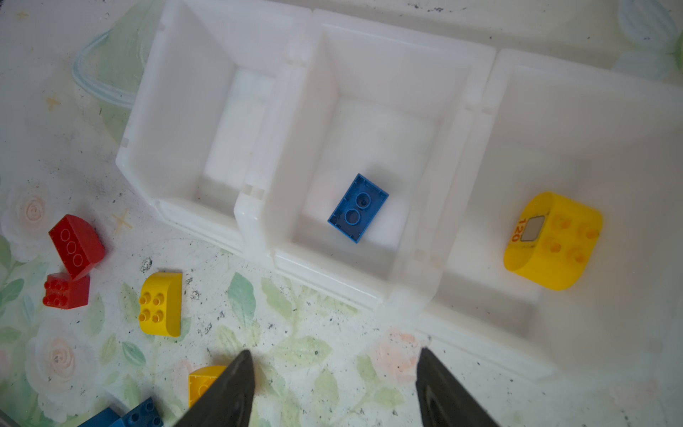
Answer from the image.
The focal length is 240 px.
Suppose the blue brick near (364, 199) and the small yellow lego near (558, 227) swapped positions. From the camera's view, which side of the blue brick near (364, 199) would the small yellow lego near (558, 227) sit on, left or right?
Left
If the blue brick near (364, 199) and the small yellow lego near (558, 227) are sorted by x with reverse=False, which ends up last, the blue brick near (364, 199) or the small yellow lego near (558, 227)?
The small yellow lego
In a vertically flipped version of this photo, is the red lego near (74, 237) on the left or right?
Left
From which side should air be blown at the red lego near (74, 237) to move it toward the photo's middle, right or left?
Left
